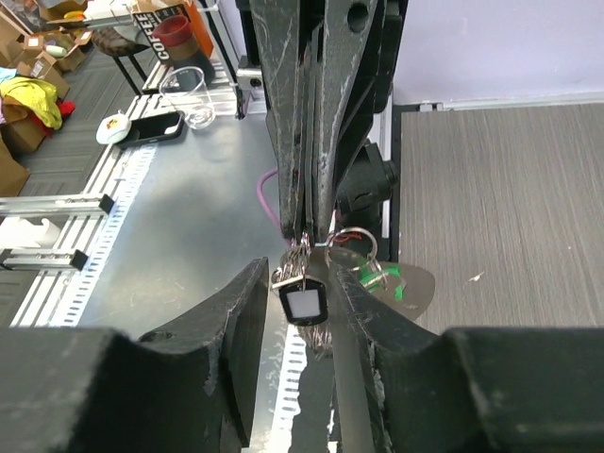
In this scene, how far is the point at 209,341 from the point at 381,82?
0.144 metres

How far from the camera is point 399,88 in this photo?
69.8 cm

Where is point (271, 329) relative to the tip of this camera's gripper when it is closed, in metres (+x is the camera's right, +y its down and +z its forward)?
(-0.040, 0.121, 0.346)

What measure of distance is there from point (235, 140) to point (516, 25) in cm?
50.9

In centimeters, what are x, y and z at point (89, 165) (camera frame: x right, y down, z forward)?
(-118.7, -33.5, 203.2)

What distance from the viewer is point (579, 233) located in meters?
0.478

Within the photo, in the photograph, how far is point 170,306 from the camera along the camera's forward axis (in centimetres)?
54.6

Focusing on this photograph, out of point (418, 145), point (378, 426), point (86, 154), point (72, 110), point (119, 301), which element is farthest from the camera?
point (72, 110)

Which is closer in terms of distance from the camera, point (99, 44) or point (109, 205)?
point (109, 205)

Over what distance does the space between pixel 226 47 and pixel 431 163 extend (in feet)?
1.366

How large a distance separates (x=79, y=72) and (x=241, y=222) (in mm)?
2784

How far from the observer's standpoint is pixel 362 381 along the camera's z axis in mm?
63

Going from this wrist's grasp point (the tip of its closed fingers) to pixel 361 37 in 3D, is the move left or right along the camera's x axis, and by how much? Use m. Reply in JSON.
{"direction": "right", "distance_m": 0.023}

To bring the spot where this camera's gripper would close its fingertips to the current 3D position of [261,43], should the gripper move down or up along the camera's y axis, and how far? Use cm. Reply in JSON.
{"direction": "up", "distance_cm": 8.3}

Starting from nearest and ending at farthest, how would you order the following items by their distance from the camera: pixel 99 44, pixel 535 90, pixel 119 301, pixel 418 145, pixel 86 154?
pixel 119 301
pixel 418 145
pixel 535 90
pixel 99 44
pixel 86 154

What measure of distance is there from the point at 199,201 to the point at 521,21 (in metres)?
0.594

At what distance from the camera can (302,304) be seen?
0.489 feet

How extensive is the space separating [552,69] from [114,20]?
3.830 feet

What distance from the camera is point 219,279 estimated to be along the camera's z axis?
55.2cm

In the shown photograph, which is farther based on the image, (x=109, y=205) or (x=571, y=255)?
(x=109, y=205)

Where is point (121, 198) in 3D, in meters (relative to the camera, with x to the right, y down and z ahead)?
(-0.342, -0.051, 0.691)

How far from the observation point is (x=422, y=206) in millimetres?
551

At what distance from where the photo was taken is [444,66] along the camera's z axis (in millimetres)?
652

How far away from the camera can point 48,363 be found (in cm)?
3.2

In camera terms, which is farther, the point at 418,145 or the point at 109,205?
the point at 109,205

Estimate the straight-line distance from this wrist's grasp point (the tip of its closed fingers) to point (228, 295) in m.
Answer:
0.050

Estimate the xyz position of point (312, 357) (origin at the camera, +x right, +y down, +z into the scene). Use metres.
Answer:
(0.012, 0.165, 0.463)
